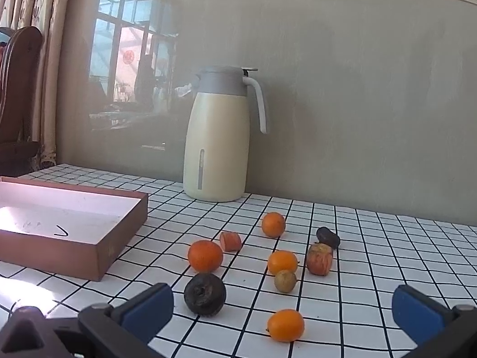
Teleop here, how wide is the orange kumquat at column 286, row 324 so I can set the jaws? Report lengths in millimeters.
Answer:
I'd say 34 millimeters.
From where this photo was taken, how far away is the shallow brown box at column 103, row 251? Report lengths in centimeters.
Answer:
34.5 centimeters or so.
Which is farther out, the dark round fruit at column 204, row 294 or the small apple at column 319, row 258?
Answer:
The farther one is the small apple.
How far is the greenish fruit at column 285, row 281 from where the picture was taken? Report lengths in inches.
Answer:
Estimated at 14.7 inches.
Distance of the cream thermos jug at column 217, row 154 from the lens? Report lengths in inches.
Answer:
About 25.4 inches.
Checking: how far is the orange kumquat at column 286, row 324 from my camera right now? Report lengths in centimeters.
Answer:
About 28.9 centimeters.
